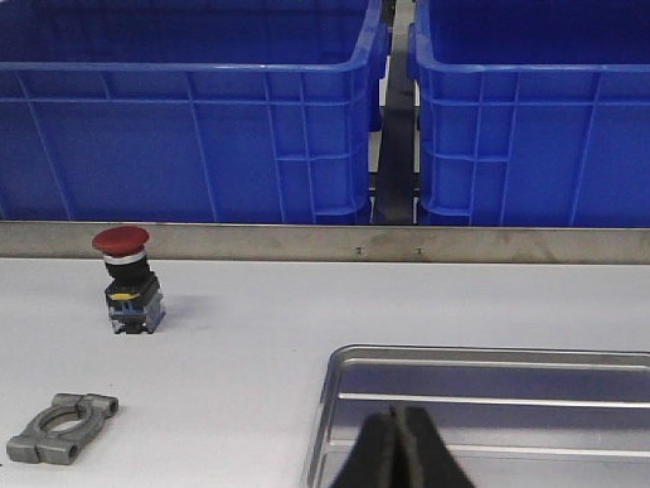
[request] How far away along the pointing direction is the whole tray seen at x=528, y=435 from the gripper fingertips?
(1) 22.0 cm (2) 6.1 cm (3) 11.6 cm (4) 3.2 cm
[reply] (1) 22.0 cm
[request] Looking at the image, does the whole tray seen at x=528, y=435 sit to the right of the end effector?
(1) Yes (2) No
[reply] (1) Yes
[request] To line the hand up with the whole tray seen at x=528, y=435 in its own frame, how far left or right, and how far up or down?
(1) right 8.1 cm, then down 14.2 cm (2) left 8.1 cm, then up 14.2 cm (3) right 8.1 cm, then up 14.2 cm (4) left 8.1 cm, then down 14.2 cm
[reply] (1) right 8.1 cm, then down 14.2 cm
